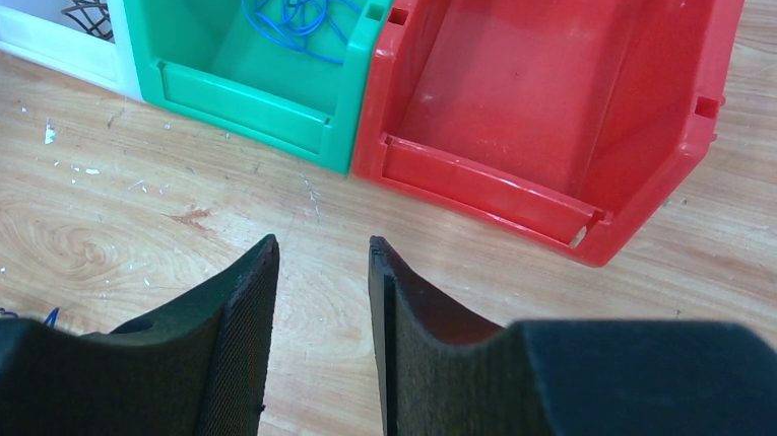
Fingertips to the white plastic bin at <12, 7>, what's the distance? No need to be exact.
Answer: Something like 25 centimeters.
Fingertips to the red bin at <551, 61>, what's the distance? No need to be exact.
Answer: Something like 17 centimeters.
